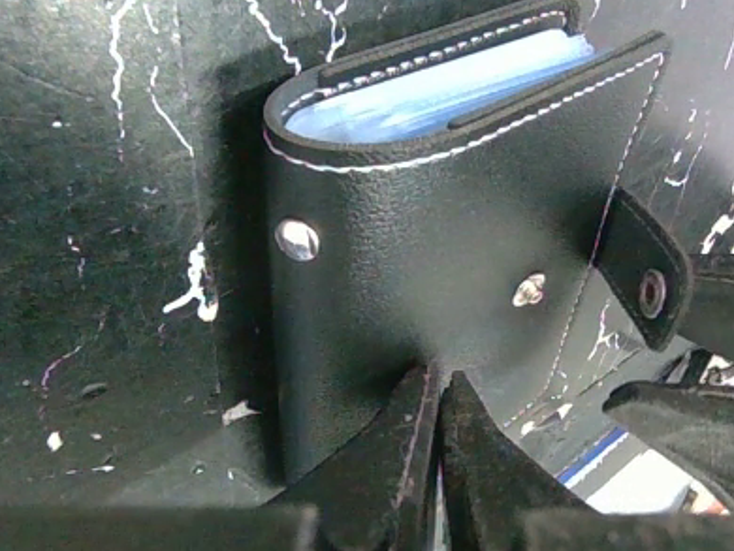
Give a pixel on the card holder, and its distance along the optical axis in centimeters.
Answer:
[441, 241], 11.4 centimeters

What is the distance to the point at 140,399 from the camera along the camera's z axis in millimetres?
123

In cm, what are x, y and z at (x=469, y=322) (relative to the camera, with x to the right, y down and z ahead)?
(2.0, 0.9, 14.0)

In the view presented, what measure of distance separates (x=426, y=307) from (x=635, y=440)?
0.301 m

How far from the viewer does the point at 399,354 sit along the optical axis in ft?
0.425

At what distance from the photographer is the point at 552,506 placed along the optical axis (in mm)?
76

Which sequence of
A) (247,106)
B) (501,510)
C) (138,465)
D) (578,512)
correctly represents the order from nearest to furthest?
1. (578,512)
2. (501,510)
3. (247,106)
4. (138,465)

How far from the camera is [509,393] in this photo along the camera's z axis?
0.180 metres

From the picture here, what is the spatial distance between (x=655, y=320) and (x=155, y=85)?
0.108 m

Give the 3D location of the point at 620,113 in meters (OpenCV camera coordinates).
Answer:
(0.045, -0.029, 0.128)

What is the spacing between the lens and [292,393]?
131 millimetres

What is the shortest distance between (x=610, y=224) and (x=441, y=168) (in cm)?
6.6

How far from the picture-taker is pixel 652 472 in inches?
18.40

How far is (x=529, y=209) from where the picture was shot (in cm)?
12.7

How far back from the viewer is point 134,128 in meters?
0.095

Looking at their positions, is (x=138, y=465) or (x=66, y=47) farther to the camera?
(x=138, y=465)

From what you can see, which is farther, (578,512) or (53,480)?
(53,480)

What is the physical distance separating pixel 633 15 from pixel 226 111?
0.096 m
